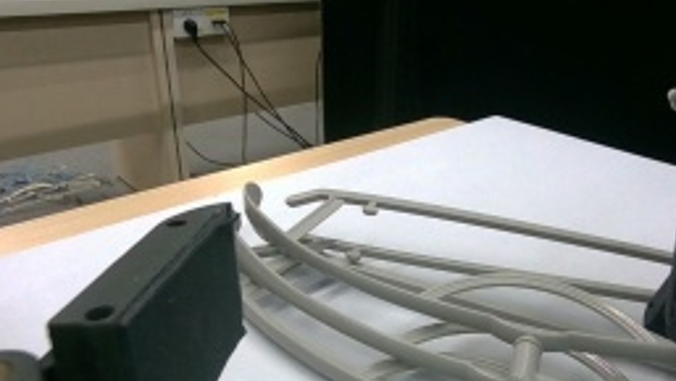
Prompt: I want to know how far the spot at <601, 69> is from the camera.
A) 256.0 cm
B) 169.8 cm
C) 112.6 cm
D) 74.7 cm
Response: C

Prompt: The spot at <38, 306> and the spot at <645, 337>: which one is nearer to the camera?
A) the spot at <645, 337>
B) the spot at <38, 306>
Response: A

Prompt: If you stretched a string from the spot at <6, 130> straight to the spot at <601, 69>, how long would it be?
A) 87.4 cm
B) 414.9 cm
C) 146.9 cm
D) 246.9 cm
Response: C

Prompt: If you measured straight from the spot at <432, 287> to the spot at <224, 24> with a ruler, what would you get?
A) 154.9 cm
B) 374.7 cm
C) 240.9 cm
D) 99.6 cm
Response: A

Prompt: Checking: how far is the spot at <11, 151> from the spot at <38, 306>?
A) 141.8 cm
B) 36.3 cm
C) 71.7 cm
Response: A

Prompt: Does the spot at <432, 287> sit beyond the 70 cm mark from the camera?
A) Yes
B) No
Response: B

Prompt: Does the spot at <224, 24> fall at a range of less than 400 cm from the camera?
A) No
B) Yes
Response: B

